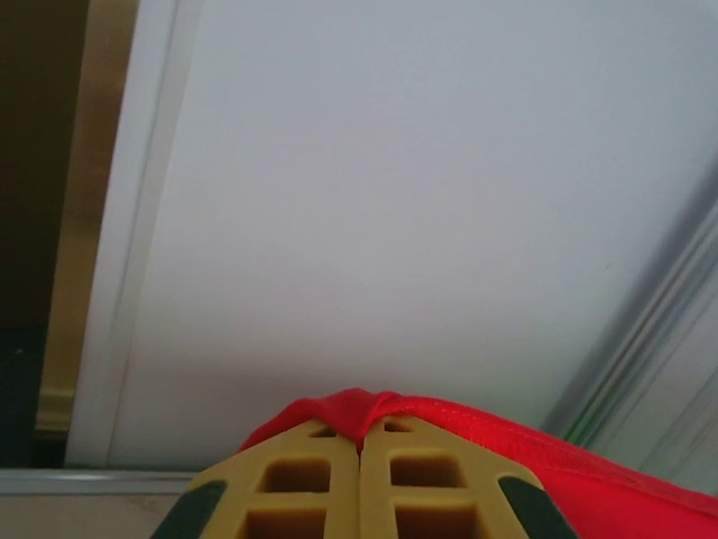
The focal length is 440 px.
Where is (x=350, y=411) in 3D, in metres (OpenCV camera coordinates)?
(-0.001, 0.029, 0.087)

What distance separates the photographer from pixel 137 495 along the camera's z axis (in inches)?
25.63

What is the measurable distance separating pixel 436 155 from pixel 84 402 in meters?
0.669

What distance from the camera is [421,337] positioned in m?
0.806

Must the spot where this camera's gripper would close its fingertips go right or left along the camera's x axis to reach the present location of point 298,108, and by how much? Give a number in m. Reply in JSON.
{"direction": "left", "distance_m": 0.074}

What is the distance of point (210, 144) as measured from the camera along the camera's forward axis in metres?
0.568

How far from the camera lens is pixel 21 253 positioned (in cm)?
135.6

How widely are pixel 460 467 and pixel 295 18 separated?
1.888ft

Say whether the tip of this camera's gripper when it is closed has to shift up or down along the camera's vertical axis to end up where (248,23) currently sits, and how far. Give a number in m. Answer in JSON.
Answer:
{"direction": "up", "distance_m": 0.325}

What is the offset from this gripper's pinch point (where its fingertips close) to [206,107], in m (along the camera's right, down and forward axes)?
(-0.186, -0.235, 0.454)

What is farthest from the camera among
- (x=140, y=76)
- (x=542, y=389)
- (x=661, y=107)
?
(x=542, y=389)

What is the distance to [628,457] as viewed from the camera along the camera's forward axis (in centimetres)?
85.9

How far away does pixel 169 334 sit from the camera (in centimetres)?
67.3

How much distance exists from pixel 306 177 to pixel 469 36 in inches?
11.59

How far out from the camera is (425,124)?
2.067ft

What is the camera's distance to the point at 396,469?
71 mm

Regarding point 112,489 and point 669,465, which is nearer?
point 112,489

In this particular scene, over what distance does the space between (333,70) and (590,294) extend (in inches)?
26.44

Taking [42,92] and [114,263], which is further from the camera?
[42,92]

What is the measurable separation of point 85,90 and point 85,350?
371 mm

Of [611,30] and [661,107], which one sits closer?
[611,30]

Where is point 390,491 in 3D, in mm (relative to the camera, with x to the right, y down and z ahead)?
(5, 31, 60)

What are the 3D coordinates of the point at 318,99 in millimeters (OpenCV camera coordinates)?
(-48, -221, 576)

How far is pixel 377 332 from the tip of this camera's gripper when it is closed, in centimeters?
68.7

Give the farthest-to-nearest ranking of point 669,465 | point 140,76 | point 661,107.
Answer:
point 669,465 > point 661,107 > point 140,76

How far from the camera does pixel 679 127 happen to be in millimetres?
756

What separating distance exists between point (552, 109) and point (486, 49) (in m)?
0.153
